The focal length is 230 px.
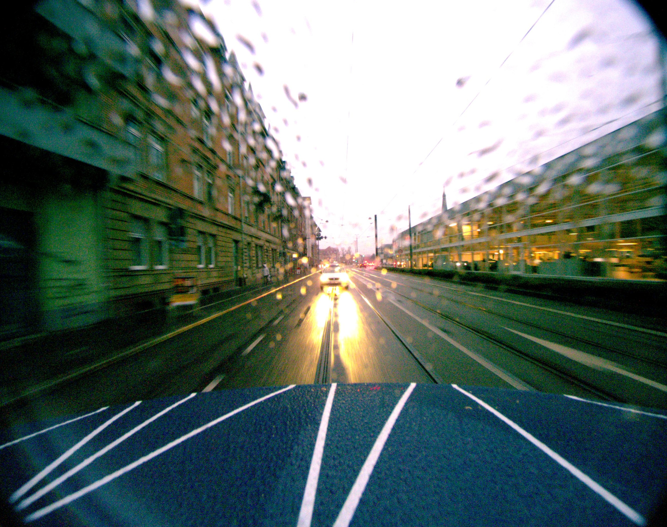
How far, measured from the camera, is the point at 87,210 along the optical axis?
21.6 feet

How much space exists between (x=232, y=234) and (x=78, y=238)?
957cm

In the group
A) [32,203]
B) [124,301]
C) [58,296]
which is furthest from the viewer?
[124,301]

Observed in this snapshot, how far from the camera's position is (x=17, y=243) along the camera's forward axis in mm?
5239

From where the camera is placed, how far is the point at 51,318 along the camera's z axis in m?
5.67

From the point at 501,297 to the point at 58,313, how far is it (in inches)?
578

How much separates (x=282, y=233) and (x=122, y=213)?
2292 cm

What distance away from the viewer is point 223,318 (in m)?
8.14

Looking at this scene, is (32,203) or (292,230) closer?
(32,203)

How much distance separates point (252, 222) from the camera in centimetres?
1980

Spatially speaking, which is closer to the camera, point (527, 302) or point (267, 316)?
point (267, 316)

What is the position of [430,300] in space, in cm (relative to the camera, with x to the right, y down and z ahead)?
(394, 141, 966)

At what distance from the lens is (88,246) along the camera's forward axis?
6.59 meters

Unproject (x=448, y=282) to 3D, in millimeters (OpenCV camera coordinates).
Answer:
(7993, 1154, 16457)

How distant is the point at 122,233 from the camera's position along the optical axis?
7.66 meters

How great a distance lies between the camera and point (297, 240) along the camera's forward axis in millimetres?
42515

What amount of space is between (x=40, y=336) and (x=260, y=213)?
690 inches

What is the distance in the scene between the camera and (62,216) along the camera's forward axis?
597 cm

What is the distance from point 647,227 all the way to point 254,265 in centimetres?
4768

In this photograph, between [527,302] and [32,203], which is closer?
[32,203]

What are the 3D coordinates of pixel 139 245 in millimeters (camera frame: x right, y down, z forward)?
(-7407, -786, 8904)

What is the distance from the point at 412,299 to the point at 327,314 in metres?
4.06

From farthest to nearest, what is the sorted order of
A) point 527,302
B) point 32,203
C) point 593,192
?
point 593,192 → point 527,302 → point 32,203
